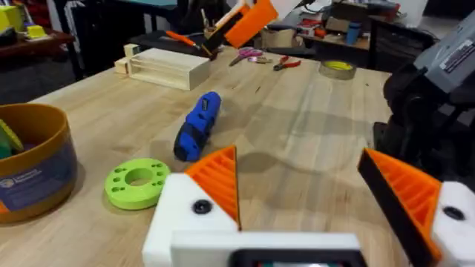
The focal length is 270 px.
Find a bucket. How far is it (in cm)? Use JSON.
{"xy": [38, 171], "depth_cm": 30.2}
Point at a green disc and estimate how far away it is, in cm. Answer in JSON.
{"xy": [136, 179], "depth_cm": 39.1}
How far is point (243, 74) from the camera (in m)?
0.785
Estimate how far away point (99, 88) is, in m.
0.649
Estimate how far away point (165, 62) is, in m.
0.683
